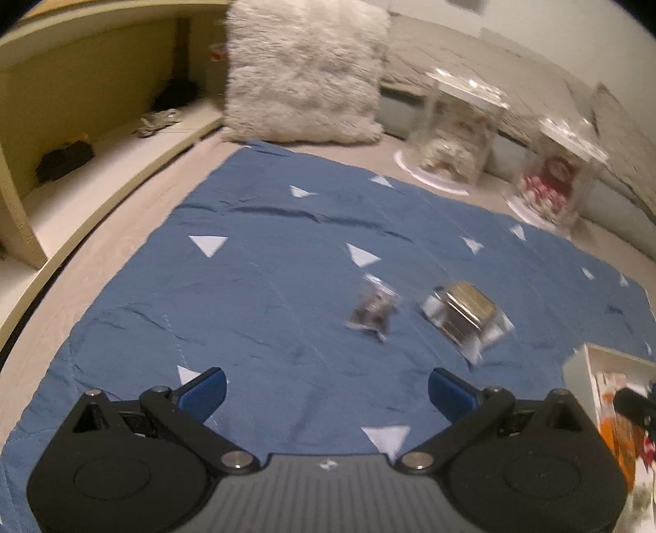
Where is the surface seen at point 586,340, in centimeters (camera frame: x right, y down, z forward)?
(37.8, 6.0, 32.4)

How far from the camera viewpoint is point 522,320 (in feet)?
1.097

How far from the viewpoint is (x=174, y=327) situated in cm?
24.5

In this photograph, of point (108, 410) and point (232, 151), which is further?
point (232, 151)

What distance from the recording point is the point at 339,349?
270 mm

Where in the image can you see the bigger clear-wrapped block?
(465, 318)

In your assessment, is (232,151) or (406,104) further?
(406,104)

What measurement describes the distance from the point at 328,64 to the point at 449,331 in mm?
498

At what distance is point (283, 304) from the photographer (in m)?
0.289

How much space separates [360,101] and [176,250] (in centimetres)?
47.6

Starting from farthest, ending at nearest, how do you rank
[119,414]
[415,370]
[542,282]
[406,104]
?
[406,104] > [542,282] > [415,370] > [119,414]

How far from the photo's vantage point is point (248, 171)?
0.413 metres

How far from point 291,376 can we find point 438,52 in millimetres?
815

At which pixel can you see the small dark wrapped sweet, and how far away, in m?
[373,310], 0.285 m

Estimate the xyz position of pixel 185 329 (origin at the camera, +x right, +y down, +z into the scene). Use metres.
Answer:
(-0.124, 0.027, 0.246)

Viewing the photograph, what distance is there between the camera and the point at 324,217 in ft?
1.248

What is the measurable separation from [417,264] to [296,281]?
0.517 ft

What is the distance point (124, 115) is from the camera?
19.20 inches

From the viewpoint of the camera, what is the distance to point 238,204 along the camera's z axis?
359mm
